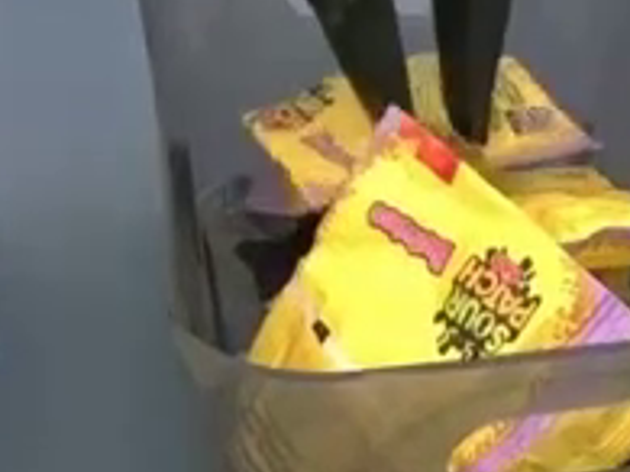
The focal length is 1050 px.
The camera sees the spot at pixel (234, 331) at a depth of 27.7 cm.
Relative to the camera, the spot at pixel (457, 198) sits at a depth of 21.2 cm.
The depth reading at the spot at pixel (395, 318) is 21.1 cm.
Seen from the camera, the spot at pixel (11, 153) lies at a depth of 35.6 cm.
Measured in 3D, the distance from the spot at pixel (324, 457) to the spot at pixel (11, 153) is 22.6 cm.
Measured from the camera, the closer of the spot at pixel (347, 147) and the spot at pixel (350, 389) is the spot at pixel (350, 389).
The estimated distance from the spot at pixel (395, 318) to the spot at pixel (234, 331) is 7.5 cm.
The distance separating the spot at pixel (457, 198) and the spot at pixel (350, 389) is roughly 7.4 cm.
